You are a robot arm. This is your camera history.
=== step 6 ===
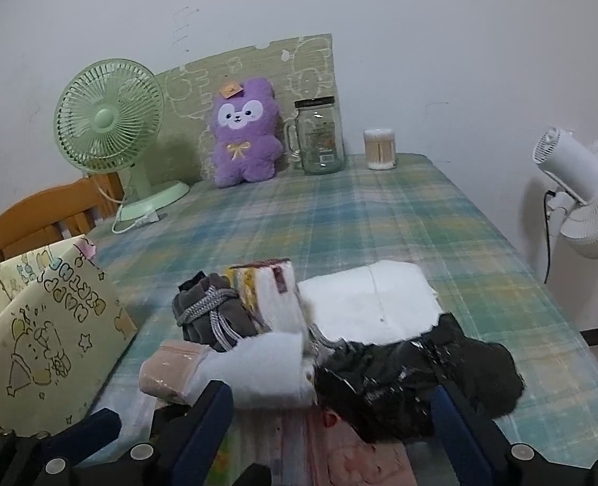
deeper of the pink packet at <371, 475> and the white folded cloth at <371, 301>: The white folded cloth.
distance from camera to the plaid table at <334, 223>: 0.373 m.
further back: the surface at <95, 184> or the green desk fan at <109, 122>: The surface at <95, 184>.
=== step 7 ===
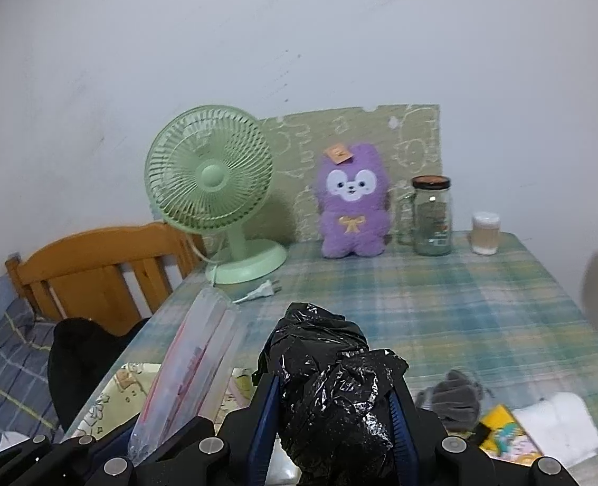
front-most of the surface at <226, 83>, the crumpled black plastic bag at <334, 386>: The crumpled black plastic bag at <334, 386>.
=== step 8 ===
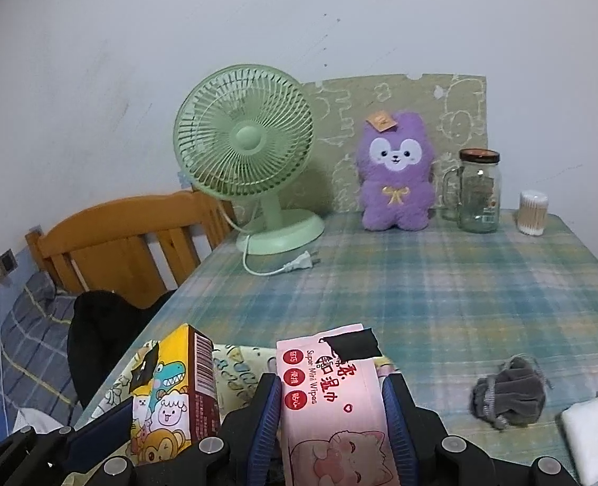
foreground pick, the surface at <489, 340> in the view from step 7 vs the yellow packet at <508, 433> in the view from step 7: The yellow packet at <508, 433> in the view from step 7.
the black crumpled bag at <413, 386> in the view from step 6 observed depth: 0.122 m.
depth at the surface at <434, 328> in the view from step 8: 0.325 m.
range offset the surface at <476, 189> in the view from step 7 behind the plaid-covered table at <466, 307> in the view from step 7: 0.211 m.
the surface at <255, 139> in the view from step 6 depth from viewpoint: 0.587 m.
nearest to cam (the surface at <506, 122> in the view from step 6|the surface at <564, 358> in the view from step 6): The surface at <564, 358> in the view from step 6.
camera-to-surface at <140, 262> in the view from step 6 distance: 0.384 m.
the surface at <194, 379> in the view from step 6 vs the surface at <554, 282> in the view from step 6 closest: The surface at <194, 379> in the view from step 6.
